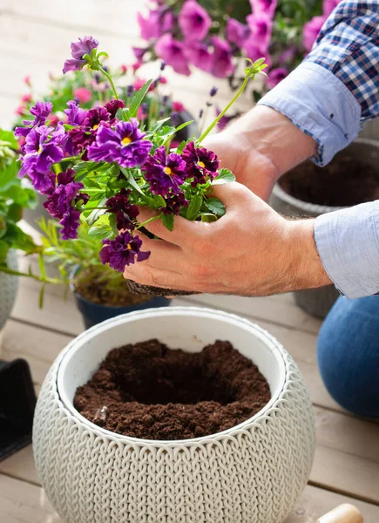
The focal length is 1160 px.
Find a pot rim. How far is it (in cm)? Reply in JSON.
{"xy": [165, 312], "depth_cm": 120.6}
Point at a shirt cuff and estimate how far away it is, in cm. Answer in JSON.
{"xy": [318, 108], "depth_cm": 120.1}
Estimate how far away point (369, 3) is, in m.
1.195
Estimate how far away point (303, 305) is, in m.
1.512
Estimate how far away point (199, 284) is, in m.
1.043
